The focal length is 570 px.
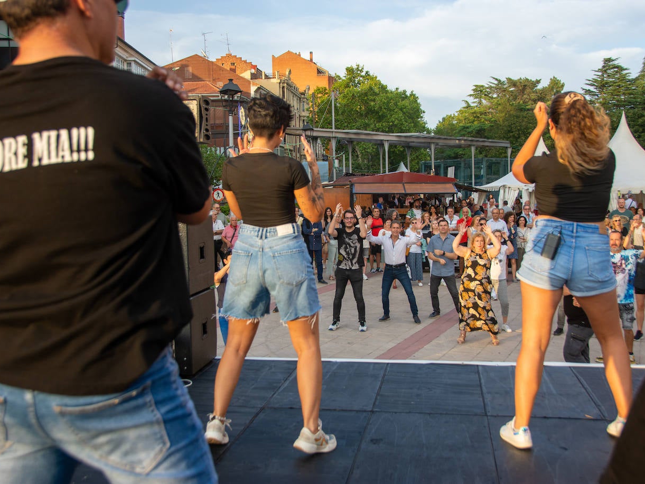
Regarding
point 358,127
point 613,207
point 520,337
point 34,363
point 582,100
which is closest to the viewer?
point 34,363

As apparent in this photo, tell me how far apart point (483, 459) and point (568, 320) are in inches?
116

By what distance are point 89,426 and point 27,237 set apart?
420 mm

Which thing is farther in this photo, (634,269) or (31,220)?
(634,269)

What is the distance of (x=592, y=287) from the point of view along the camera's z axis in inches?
112

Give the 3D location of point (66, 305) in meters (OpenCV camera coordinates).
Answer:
(-0.53, 0.13, 1.18)

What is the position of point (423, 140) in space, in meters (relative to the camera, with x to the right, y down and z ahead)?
(6.62, -6.67, 37.67)

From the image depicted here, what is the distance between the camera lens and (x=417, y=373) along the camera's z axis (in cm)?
432

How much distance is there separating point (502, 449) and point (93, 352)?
2.47m

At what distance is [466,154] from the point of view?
56437mm

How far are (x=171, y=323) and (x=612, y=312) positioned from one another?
8.07 ft

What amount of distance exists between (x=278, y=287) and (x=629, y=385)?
74.7 inches

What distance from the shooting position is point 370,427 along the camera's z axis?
3.38 metres

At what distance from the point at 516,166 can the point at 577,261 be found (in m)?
0.61

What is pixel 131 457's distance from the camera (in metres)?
1.24

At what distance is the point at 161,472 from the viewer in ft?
4.10

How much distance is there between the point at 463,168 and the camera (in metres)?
45.7

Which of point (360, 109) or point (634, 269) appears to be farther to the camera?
point (360, 109)

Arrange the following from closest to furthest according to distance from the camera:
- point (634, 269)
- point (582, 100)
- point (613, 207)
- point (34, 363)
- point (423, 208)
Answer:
point (34, 363), point (582, 100), point (634, 269), point (613, 207), point (423, 208)

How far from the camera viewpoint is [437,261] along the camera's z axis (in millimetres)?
9754

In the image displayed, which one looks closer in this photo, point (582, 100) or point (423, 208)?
point (582, 100)

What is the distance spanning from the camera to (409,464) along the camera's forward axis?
9.52 ft

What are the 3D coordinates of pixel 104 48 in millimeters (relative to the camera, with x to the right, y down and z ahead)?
(-520, -463, 1372)
